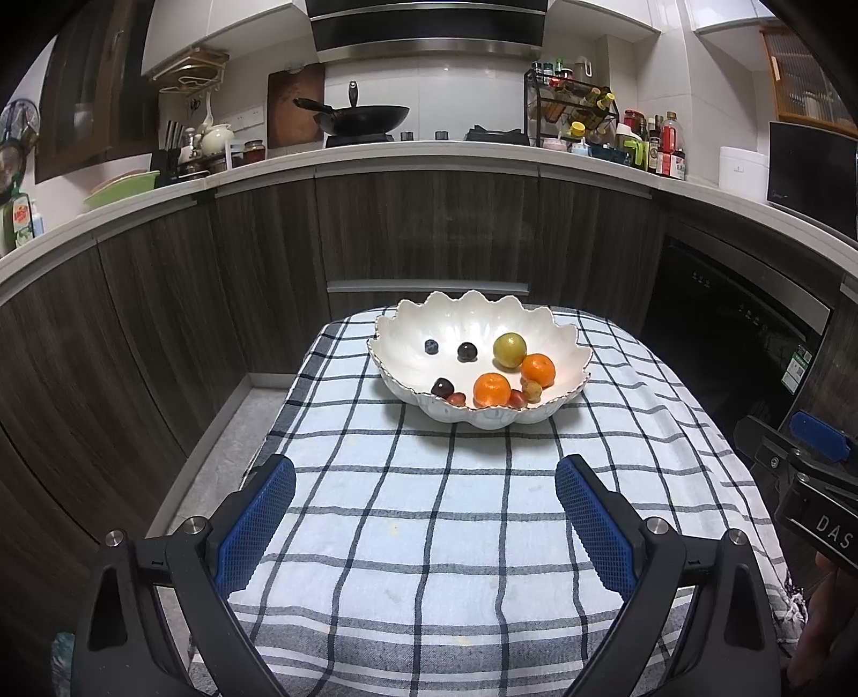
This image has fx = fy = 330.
Edge to edge, the yellow-green fruit at <510, 349> spans 5 cm.
Checking the blueberry at <466, 351> against the checked cloth, the farther from the camera turns out to be the blueberry.
Seen from the camera, of the yellow-green fruit at <510, 349> and the white scalloped bowl the further one is the white scalloped bowl.
